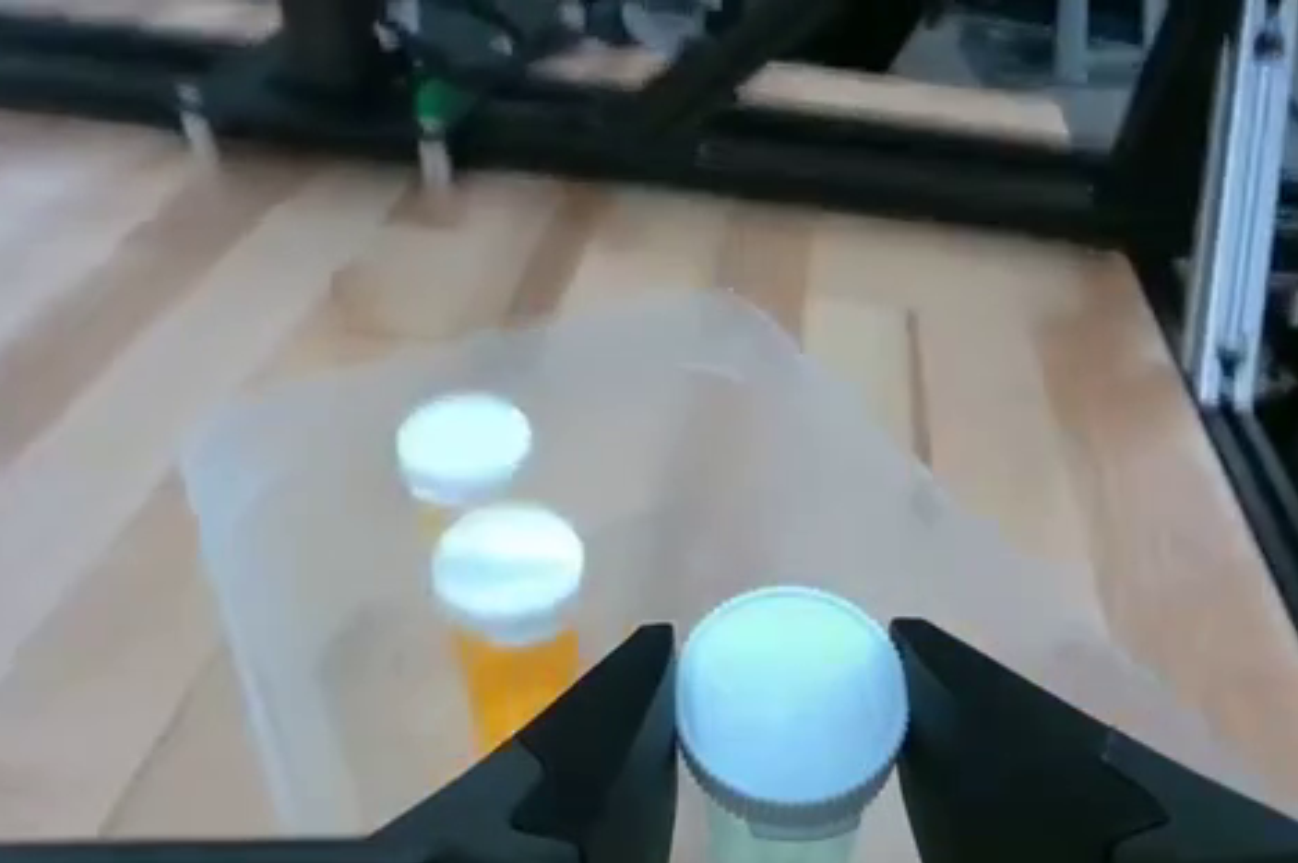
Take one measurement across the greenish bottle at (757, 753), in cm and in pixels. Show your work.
True size ≈ 2.2 cm
Edges: (682, 753), (898, 753)
Size in the image = 898 - 682 = 216 px
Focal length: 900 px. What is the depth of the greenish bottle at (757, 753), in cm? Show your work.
Depth = focal length * true size / size in the image = 900 * 2.2 / 216 = 9.2 cm
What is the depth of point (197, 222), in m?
0.356
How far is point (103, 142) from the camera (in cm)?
40.0
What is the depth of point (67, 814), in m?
0.181
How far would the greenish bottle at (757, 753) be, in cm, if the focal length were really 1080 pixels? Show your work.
Depth = focal length * true size / size in the image = 1080 * 2.2 / 216 = 11.0 cm
